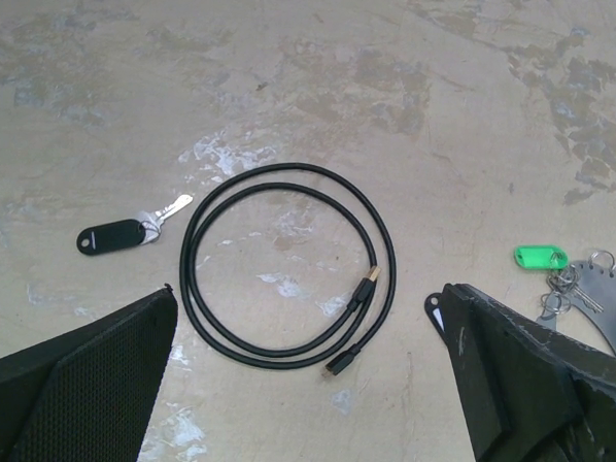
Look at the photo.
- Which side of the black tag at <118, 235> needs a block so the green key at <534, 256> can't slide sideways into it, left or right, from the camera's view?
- Right.
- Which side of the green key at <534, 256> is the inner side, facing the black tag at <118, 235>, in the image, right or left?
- Left.
